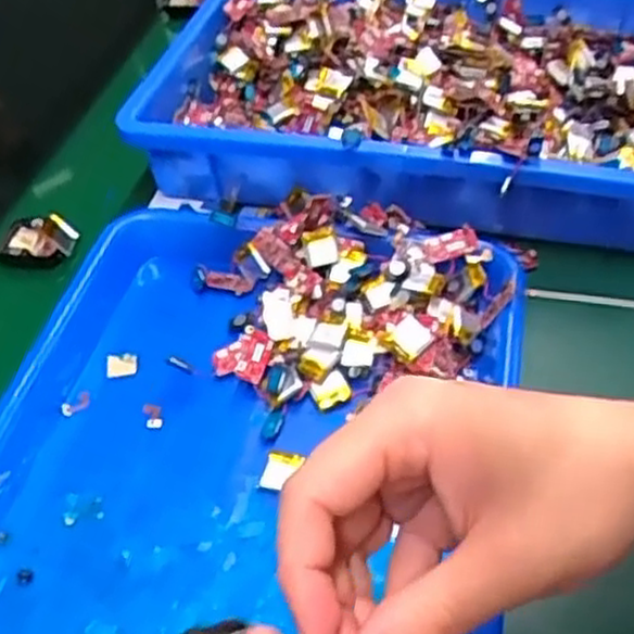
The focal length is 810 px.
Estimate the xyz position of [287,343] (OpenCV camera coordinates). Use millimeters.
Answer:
(-16, 14, 443)

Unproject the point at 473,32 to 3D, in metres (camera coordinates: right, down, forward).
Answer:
(0.116, -0.211, 0.602)

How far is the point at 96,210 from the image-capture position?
55.43 inches

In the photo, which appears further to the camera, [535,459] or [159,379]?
[159,379]

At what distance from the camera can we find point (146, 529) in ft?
1.24

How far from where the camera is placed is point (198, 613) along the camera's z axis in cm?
34.7

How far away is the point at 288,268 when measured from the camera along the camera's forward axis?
480 mm

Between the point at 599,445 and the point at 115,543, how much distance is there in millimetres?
232

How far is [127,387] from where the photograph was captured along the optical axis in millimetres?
441

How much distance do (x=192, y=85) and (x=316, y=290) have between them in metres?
0.21

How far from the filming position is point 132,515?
38.4cm

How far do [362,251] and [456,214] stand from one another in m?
0.08

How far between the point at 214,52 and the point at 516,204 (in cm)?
26.8

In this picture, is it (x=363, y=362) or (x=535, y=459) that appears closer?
(x=535, y=459)

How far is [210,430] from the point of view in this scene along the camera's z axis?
41.6 cm

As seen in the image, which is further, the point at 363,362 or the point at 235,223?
the point at 235,223

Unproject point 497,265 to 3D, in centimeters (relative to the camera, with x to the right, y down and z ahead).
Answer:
(10.1, -2.9, 45.3)

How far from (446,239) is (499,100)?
0.15 m

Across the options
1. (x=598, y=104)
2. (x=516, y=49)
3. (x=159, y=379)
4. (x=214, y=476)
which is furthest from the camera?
(x=516, y=49)

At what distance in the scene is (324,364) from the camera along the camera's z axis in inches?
16.96

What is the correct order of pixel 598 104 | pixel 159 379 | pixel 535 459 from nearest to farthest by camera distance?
pixel 535 459 < pixel 159 379 < pixel 598 104

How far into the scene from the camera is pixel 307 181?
51.0 cm

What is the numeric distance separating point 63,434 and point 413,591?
25.3 cm
